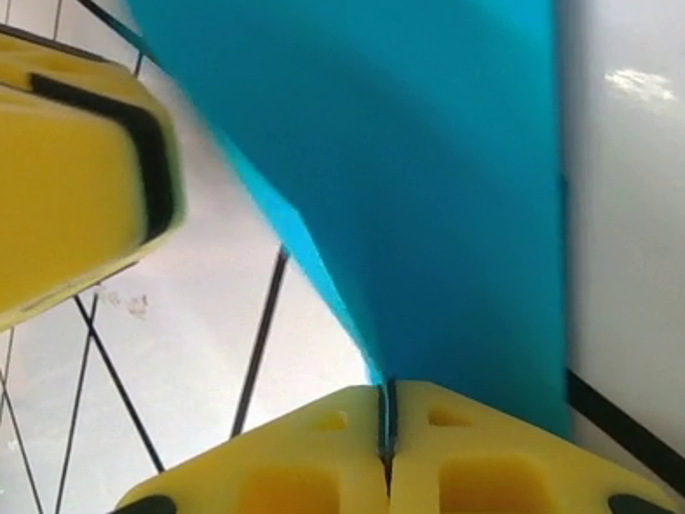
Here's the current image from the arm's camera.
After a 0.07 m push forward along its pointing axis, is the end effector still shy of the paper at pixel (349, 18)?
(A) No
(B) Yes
A
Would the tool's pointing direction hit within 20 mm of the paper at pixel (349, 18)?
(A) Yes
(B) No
B
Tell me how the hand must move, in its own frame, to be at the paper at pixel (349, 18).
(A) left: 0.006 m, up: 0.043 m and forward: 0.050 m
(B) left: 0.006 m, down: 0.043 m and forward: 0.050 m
A
